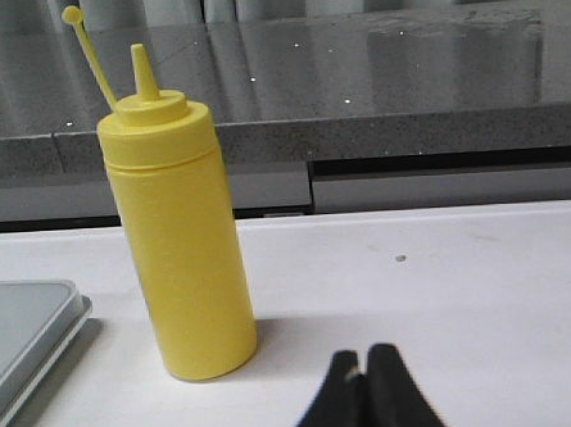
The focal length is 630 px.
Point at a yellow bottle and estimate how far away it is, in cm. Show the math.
Location: (178, 249)
Endpoints: (114, 200), (225, 168)
Apparent span = √((225 − 114)² + (200 − 168)²) = 116 px
True span ≈ 6.2 cm
Depth = focal length × true span ÷ apparent span = 630 × 6.2 ÷ 116 = 33.7 cm
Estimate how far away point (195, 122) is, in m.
0.337
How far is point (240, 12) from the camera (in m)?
1.120
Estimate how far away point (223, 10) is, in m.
1.121
